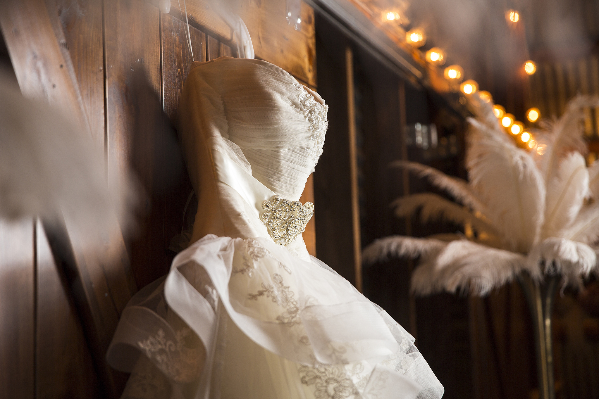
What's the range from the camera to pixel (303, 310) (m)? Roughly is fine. 0.71 metres.
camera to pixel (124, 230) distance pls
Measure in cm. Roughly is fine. 82 centimetres.
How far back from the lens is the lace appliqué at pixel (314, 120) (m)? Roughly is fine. 0.93 metres.
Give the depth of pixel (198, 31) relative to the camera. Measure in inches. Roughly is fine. 39 inches.
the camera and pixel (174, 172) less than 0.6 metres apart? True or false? False.
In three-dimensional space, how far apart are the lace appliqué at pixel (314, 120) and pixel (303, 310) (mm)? 347 millimetres.
